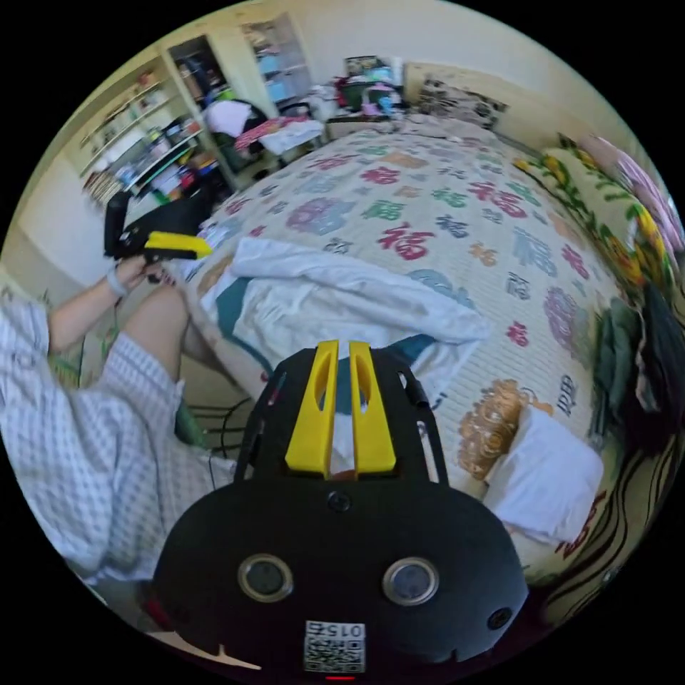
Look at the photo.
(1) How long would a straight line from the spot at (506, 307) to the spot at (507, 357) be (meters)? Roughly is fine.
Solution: 0.11 meters
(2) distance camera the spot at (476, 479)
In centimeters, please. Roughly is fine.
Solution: 24 centimeters
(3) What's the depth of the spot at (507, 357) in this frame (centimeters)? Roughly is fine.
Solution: 30 centimeters
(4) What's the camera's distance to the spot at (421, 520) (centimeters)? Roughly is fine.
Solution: 4 centimeters
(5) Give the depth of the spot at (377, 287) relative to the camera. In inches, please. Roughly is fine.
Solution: 15 inches
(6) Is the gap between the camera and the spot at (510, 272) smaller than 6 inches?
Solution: no
